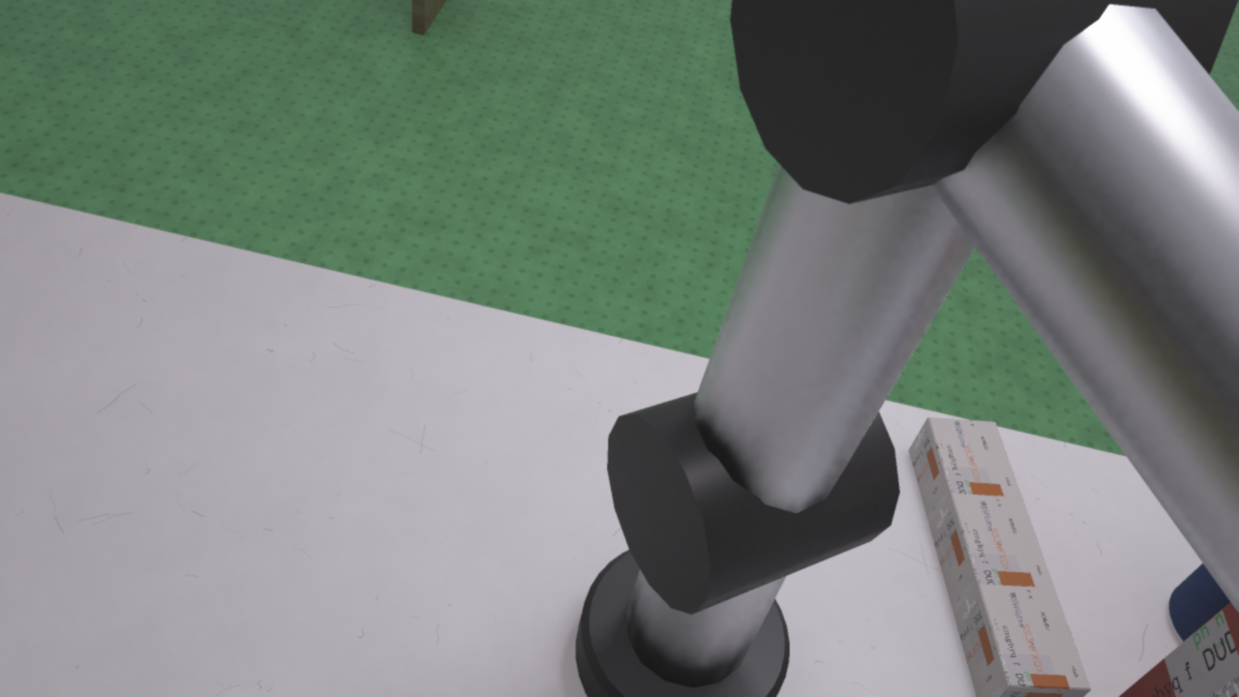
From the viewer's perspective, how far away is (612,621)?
0.532 m

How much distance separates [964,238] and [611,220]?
1785 millimetres

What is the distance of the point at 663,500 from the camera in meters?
0.407

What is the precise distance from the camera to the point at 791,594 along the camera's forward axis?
0.599 m

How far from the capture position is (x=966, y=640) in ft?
1.926

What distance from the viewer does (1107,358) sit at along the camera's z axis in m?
0.236

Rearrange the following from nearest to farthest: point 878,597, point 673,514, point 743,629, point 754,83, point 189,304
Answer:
point 754,83 < point 673,514 < point 743,629 < point 878,597 < point 189,304

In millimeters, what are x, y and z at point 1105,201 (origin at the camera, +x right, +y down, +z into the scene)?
(110, -33, 226)

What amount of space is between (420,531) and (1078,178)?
0.451 m

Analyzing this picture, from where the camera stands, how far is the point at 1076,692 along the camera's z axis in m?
0.545

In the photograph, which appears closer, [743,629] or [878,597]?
[743,629]

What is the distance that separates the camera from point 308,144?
2081 mm

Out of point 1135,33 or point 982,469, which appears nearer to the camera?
point 1135,33

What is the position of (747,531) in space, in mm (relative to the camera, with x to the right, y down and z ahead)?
(50, 71, 389)

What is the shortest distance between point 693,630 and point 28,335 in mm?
474

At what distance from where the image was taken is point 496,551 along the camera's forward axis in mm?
590

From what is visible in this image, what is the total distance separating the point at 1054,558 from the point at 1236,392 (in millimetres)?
471

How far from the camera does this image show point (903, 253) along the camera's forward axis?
29.0cm

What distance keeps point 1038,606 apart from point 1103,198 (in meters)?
0.413

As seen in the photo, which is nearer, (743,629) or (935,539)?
(743,629)

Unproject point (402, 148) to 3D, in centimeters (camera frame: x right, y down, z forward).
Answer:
(-45.9, -42.2, 211.8)

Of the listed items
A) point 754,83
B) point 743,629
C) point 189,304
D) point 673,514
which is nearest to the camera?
point 754,83

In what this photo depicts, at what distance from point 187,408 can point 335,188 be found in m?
1.449
